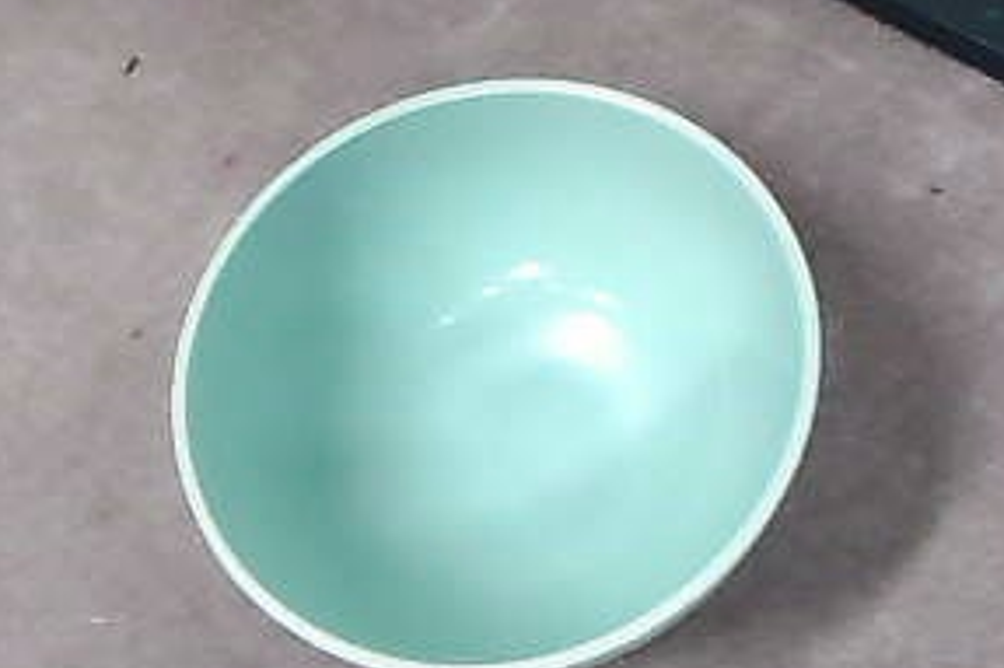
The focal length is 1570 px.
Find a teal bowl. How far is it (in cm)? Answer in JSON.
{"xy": [502, 379], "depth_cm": 33.9}
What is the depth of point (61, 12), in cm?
42.1
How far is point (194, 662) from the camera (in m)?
0.35
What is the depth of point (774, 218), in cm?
26.0
